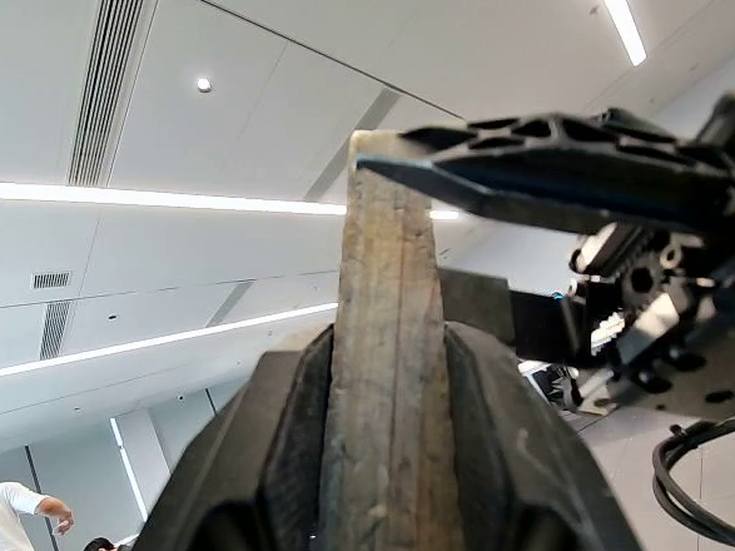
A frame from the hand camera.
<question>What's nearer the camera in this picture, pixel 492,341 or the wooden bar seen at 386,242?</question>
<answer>pixel 492,341</answer>
